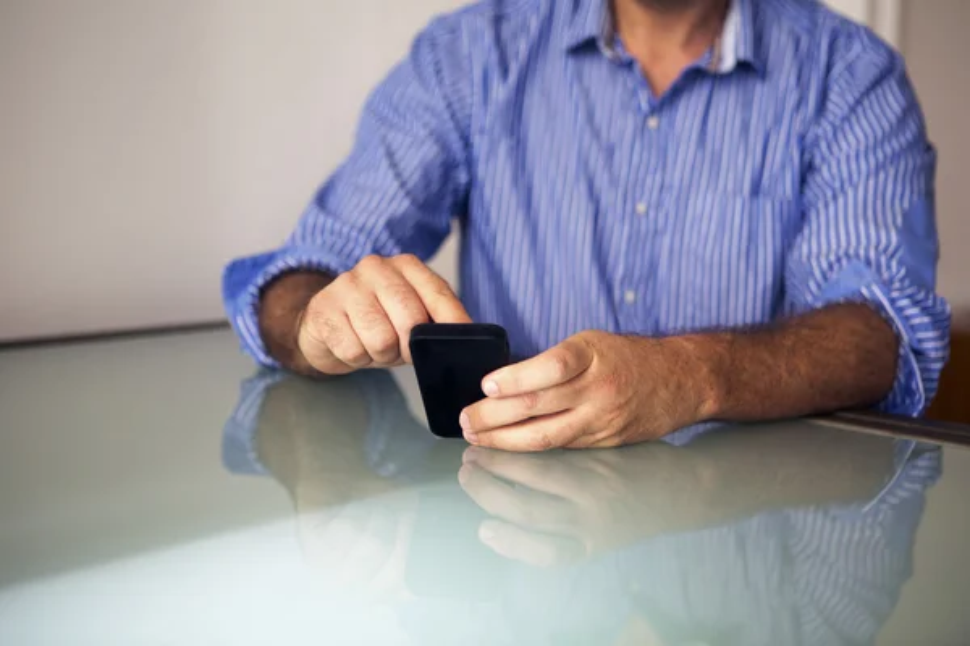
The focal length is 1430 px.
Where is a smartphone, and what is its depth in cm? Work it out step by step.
Pixel: (455, 369)
Edges: (430, 428), (472, 323)
Apparent size = √((472 − 430)² + (428 − 323)²) = 113 px
Real size ≈ 8.5 cm
Depth = focal length × real size / apparent size = 1430 × 8.5 / 113 = 107.6 cm
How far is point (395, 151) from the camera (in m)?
1.550
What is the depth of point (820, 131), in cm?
154.0
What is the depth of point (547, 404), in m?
1.083
